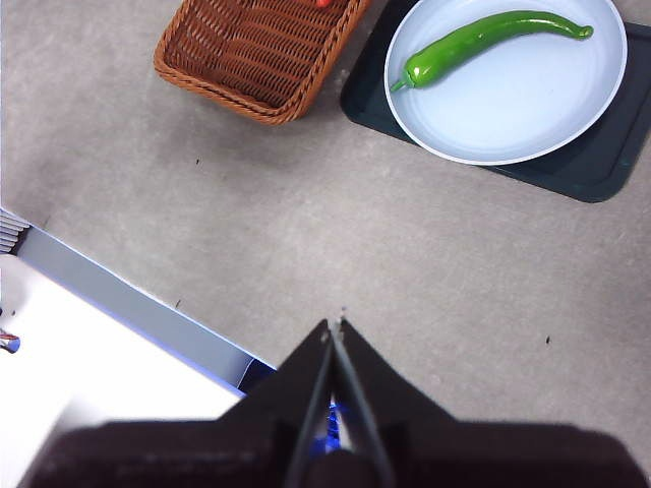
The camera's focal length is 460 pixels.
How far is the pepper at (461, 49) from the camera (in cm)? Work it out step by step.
True size: about 14.2 cm
Edge pixels: (404, 67), (565, 18)
Apparent size = sqrt((565 - 404)^2 + (67 - 18)^2) = 168 px
Distance = focal length * true size / apparent size = 460 * 14.2 / 168 = 38.9 cm
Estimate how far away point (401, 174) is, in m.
0.434
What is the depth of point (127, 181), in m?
0.532
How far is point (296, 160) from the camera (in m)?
0.472
